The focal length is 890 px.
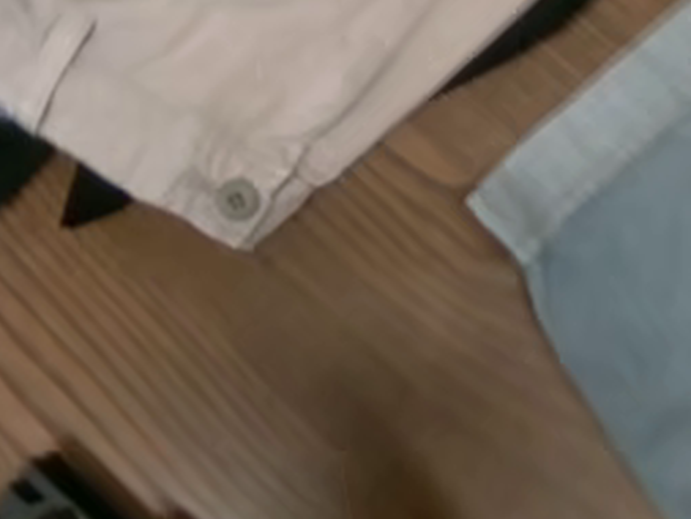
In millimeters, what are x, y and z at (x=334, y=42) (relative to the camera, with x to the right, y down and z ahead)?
(-3, -85, 354)

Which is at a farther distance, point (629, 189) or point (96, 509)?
point (96, 509)

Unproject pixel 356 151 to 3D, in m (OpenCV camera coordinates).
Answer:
(0.006, -0.044, 0.370)

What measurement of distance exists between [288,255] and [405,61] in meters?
0.095

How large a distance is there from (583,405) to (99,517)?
0.207 metres

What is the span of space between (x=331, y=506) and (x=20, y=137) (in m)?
0.200

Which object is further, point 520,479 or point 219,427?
point 219,427

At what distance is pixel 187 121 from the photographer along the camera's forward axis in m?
0.366

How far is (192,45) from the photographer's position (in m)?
0.363

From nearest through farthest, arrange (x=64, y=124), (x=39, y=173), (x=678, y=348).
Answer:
(x=678, y=348) → (x=64, y=124) → (x=39, y=173)

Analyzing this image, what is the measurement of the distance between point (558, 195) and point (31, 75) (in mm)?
214

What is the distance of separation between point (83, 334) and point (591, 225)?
0.721 ft

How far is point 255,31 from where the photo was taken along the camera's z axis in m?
0.359

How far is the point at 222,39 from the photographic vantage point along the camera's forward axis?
14.21 inches

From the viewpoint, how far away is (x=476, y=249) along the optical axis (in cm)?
36.7

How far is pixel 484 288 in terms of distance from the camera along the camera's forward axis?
14.40 inches

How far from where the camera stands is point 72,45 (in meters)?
0.372

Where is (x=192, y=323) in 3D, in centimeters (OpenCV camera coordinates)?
(-6.2, 2.7, 39.4)

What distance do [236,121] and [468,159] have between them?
0.308 ft

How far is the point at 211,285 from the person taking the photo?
393mm

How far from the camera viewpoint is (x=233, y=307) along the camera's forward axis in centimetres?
39.0

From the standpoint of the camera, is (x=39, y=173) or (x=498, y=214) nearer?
(x=498, y=214)

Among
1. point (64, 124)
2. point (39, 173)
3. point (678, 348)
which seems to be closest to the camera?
point (678, 348)
